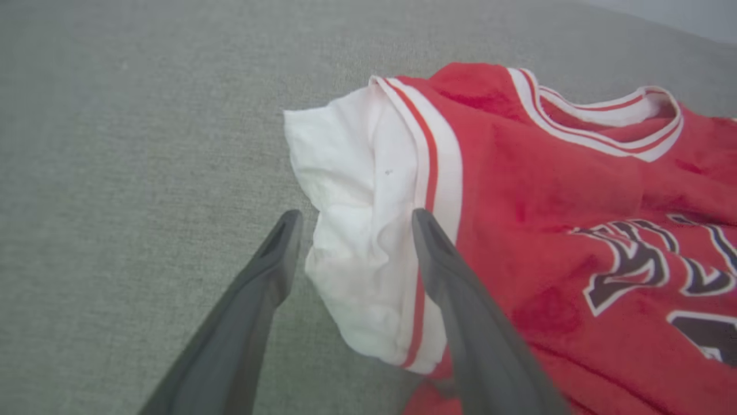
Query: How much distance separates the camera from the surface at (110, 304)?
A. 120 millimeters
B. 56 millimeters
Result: A
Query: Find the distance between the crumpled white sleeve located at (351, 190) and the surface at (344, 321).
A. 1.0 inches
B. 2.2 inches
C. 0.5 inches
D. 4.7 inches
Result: B
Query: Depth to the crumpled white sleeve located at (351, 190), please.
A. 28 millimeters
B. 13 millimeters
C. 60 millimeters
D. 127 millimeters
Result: D
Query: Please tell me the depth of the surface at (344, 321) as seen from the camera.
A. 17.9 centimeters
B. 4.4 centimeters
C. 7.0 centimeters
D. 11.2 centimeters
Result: D
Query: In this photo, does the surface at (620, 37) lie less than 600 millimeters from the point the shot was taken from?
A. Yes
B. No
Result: A
